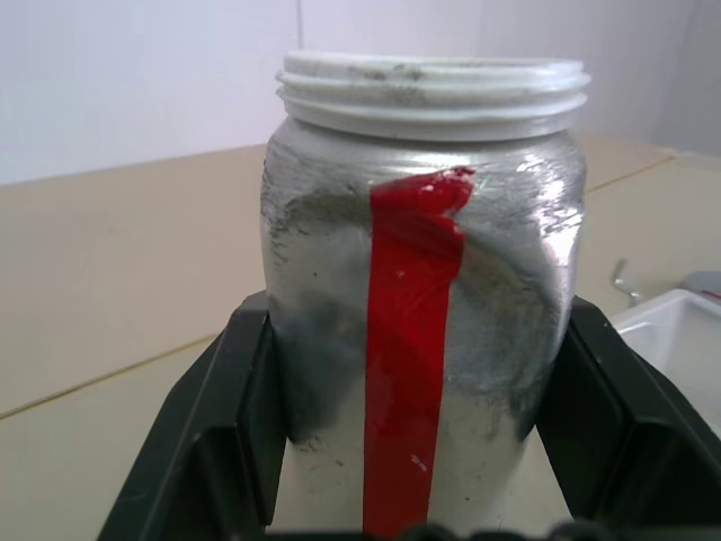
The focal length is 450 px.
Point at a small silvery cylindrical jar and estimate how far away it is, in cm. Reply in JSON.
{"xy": [432, 343], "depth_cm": 6.0}
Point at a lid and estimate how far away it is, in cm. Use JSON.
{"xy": [384, 96], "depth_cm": 5.5}
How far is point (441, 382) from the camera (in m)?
0.062
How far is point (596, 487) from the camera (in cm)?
6.4
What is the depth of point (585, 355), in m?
0.066
